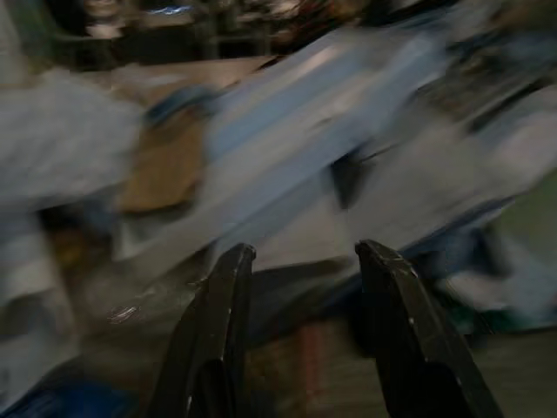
Is point (52, 261) nearer than 360 mm to the camera or not? Answer yes or no.
=> Yes
How much extra depth does point (237, 94) have over point (354, 186) (mm)? Number only.
=> 64
What's the z-distance of point (178, 225) from the camera (mm)? Number only.
=> 152
Say which is more distant from the camera: point (375, 232) or point (115, 160).
=> point (115, 160)
Depth of point (83, 257) from the viewer (mm)? Number only.
=> 161
